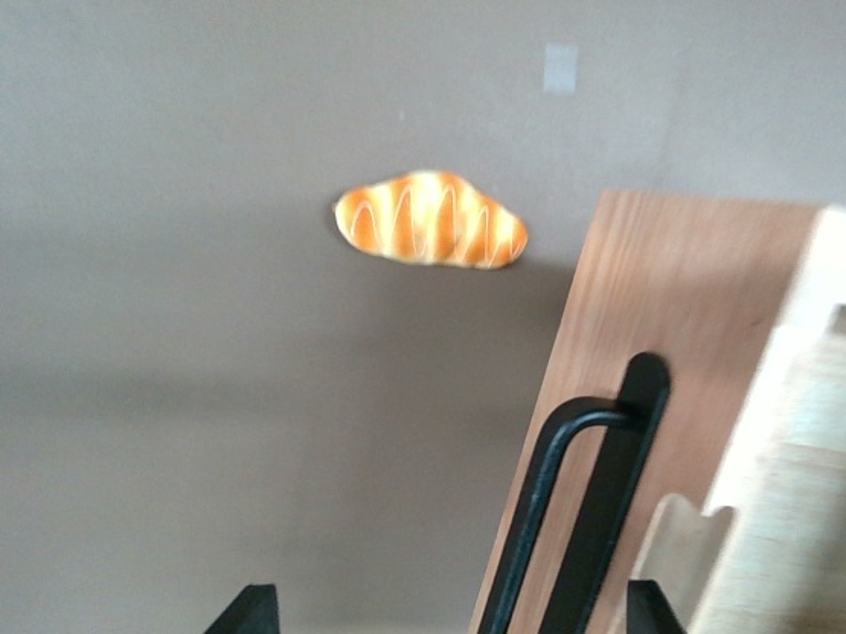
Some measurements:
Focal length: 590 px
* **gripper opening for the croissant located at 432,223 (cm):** 6.2
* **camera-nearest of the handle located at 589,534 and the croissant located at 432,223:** handle
